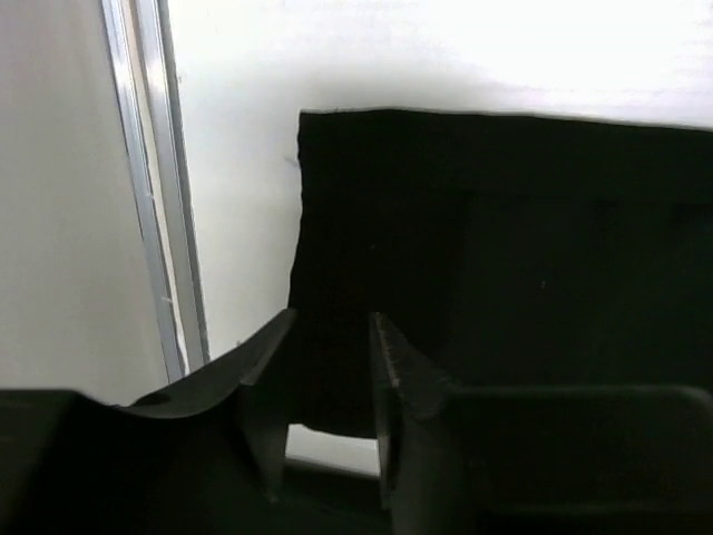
[request] Looking at this photo, what's the depth of pixel <347, 54>?
Options: 278 mm | 163 mm | 56 mm | 95 mm
[reply] 163 mm
[request] Looking at this photo, what's the depth of the aluminium rail at <167, 223>?
Options: 142 mm | 218 mm | 61 mm | 93 mm
[reply] 218 mm
[request] Looking at this photo, what's the depth of the flat cuff at <468, 223>?
Options: 180 mm | 44 mm | 70 mm | 113 mm
[reply] 180 mm
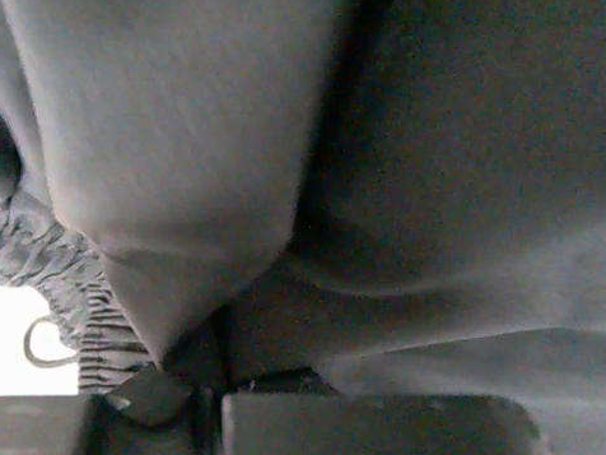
[request] Looking at this photo, what's the depth of pixel <238, 314>?
Options: 114 mm | 1173 mm | 248 mm | 539 mm
[reply] 114 mm
[request] Looking at this photo, what's the depth of pixel <483, 286>?
Options: 230 mm | 116 mm
[reply] 116 mm
[request] Looking at this photo, what's the depth of pixel <597, 411>?
Options: 542 mm | 225 mm | 349 mm | 145 mm
[reply] 145 mm
